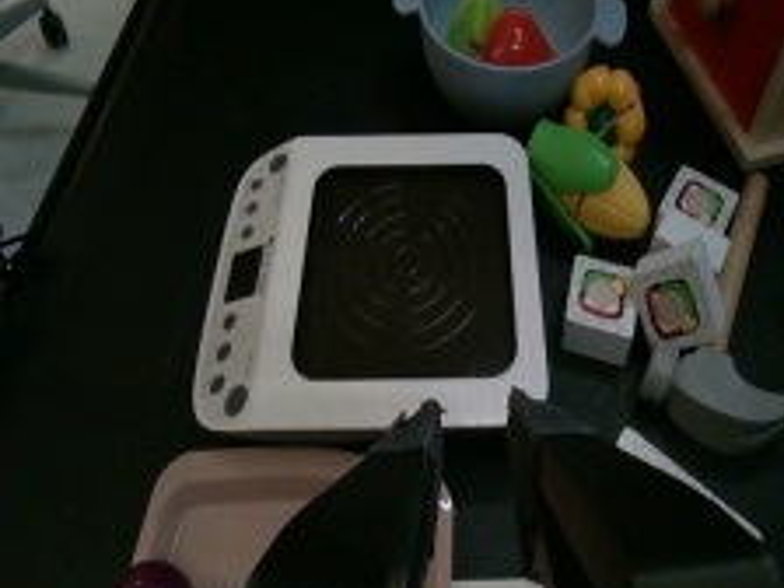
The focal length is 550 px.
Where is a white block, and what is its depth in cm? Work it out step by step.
Position in the image: (603, 316)
Endpoints: (569, 305), (635, 315)
Size in the image = √((635 - 569)² + (315 - 305)²) = 67 px
True size ≈ 3.5 cm
Depth = focal length × true size / size in the image = 550 × 3.5 / 67 = 28.7 cm
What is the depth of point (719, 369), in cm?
28.0
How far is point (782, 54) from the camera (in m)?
0.331
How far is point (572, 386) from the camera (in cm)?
30.4
